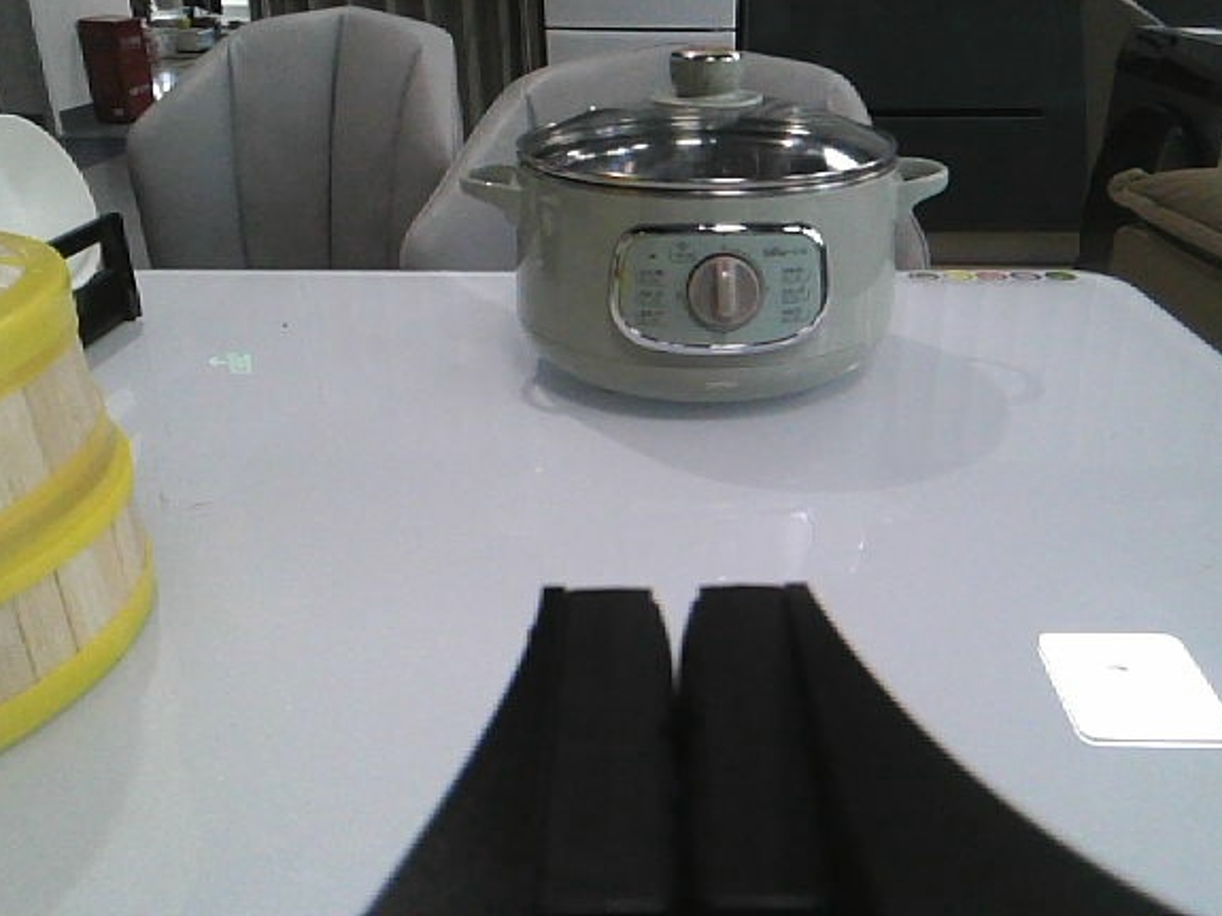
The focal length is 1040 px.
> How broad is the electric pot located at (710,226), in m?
Around 0.260 m, I'd say.
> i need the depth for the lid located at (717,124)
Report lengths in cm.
It's about 63.6 cm away.
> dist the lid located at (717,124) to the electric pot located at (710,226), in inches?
Around 4.2 in.
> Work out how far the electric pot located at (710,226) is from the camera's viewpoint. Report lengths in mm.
It's roughly 560 mm from the lens.
